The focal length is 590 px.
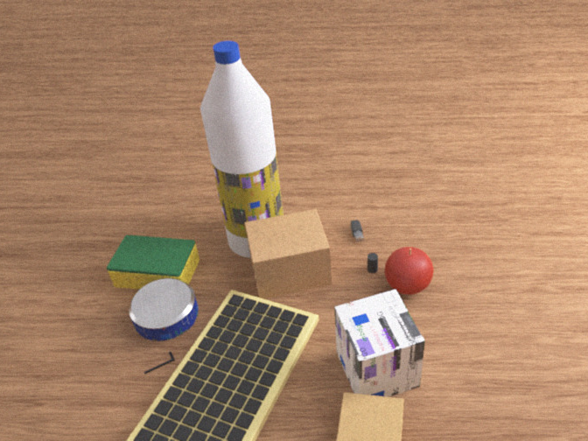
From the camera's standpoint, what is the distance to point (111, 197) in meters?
1.02

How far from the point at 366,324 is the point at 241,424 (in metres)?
0.18

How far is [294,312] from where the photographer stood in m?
0.77

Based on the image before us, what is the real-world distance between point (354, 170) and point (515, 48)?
58.5 centimetres

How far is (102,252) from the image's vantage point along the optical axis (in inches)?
36.06

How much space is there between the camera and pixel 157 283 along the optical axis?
0.81 m

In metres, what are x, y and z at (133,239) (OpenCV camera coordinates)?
(-0.231, 0.027, 0.872)

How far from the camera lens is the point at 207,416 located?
0.67 metres

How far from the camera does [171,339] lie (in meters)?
0.77

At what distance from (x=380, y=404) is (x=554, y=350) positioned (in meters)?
0.24

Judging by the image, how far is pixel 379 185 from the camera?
987 millimetres

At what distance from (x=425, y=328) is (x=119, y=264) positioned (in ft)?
1.40

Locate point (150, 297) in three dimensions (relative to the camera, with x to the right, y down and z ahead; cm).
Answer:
(-18.8, 10.2, 79.0)

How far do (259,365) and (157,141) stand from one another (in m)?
0.57

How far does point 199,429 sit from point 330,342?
0.626 ft

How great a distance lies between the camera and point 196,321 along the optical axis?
79.9cm

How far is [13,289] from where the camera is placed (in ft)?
2.86

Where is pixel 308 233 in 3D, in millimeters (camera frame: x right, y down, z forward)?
(20, 17, 803)
